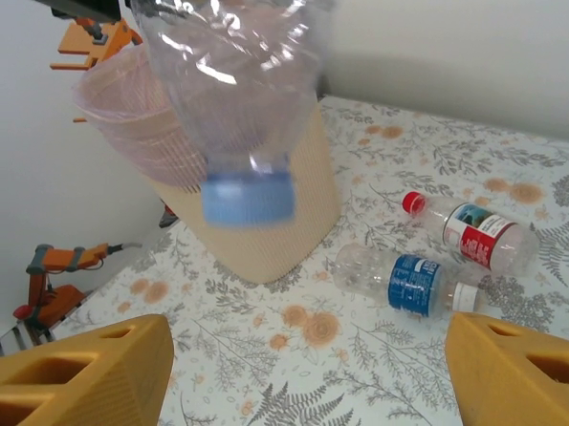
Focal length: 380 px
Compare the pink bin at (x=120, y=125) and the blue cap at (x=247, y=200): which one is closer to the gripper's fingertips?
Answer: The blue cap.
Suppose the blue cap at (x=247, y=200) doesn't move. Would the red label at (x=473, y=234) have to travel farther from the camera or closer to the camera to reach it?
Answer: Closer.
In the wrist camera image, which vertical direction is the pink bin at (x=120, y=125) from the red label at (x=473, y=234)? Reply with down or up.
Answer: Up.
To get to the pink bin at (x=120, y=125), must the blue label at (x=410, y=286) move right or left in the picture?
Answer: Left.
Could you check whether the gripper is right or left of the red label at (x=473, y=234) in this image?
Answer: Left.
